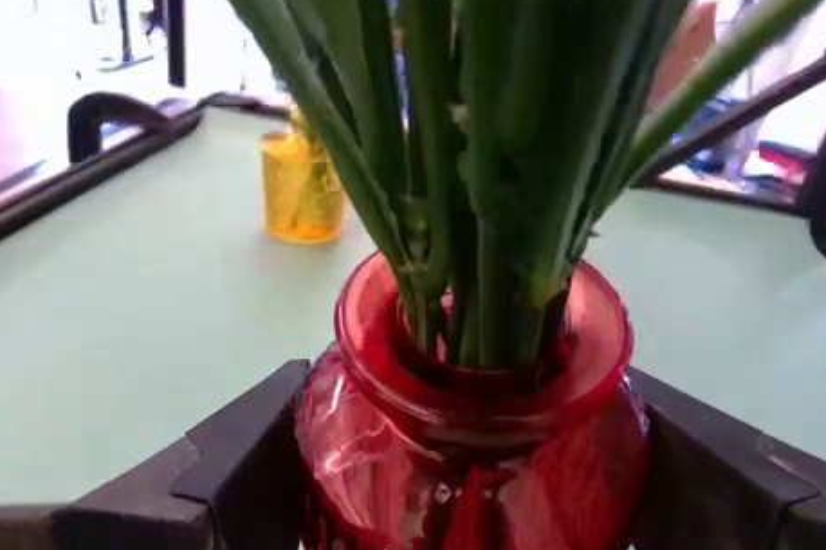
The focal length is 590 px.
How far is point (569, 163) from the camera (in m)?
0.057
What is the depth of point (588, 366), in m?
0.074
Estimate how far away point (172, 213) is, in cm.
46.9
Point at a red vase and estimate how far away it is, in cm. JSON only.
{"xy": [477, 467], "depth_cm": 7.2}
